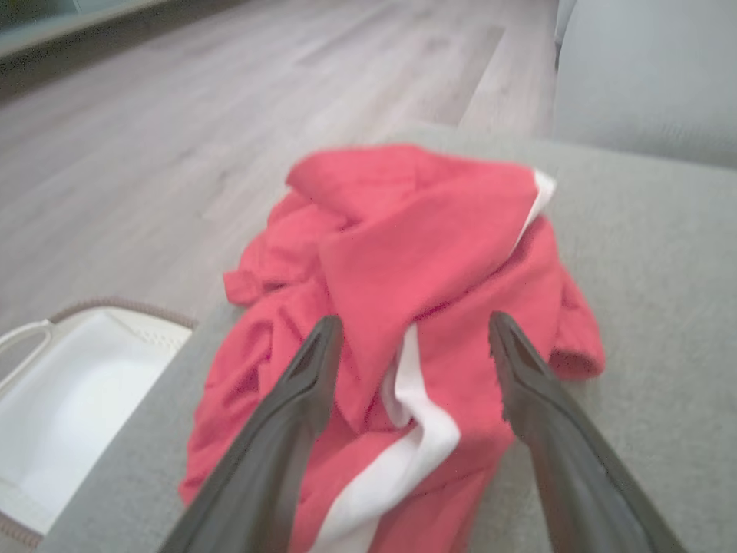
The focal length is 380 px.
**Question:** depth of the garment at (414, 254)
a) 127 mm
b) 80 mm
**Answer:** a) 127 mm

**Question:** For pixel (552, 408) and the basket at (52, 415), which is farther from the camera?
a) pixel (552, 408)
b) the basket at (52, 415)
**Answer:** b) the basket at (52, 415)

**Question:** How far into the scene is pixel (7, 35), counting from the camera?
a) 773 mm
b) 436 mm
c) 2424 mm
d) 1369 mm
**Answer:** d) 1369 mm

**Question:** Pixel (176, 288) to the garment at (414, 254), how far?
a) 1679 mm
b) 1094 mm
c) 2576 mm
d) 713 mm
**Answer:** d) 713 mm

